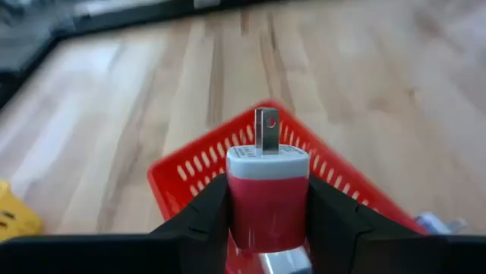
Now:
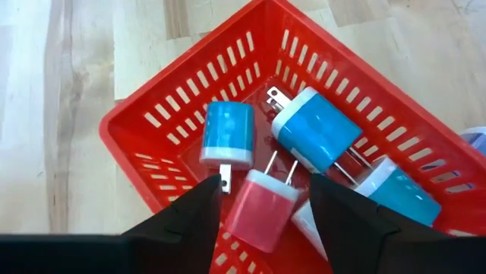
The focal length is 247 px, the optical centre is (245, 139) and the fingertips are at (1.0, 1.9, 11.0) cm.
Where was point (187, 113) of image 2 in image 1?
[205, 173]
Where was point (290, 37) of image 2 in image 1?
[289, 131]
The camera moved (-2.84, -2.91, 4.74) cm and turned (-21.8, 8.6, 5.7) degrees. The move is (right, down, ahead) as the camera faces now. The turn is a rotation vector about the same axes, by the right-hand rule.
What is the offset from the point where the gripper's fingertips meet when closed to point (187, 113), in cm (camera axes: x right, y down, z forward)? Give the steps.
In image 1: (205, 173)
Lens distortion: small
Without the rotation = (205, 173) rotated by (21.8, -8.6, -5.7) degrees = (163, 83)
Disparity in y = 83 − 113 = -30 px
Pixels from centre = 83 − 139 = -56 px
Depth = (focal length × move down − pixels from centre × move ahead) / disparity = (247 × (-2.91) − (-56) × 4.74) / (-30) = (-718.77 − (-265.44)) / (-30) = -453.33 / (-30) = 15.1 cm
Right of the camera = (x − centre x) × depth / focal length = (187 − 245) × 15.1 / 247 = -3.5 cm
Down from the camera = (y − centre y) × depth / focal length = (113 − 139) × 15.1 / 247 = -1.6 cm
From the fingertips = (right, down, depth) − fingertips = (-3.5, -1.6, 15.1) − (1.0, 1.9, 11.0) = (-4.5, -3.5, 4.1) cm
Between the fingers? no
